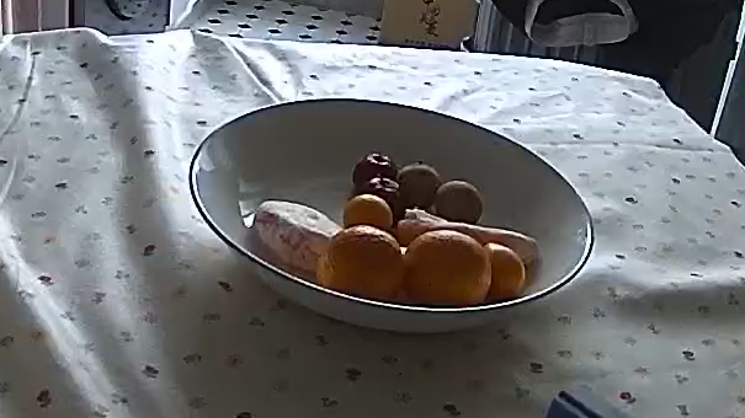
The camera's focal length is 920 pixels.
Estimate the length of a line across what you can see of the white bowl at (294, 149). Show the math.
Actual size ≈ 20.0 cm
Edges: (191, 184), (588, 250)
Apparent size = √((588 − 191)² + (250 − 184)²) = 402 px
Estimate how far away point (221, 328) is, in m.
0.402
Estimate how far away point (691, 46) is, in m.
1.292
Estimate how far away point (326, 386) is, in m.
0.380
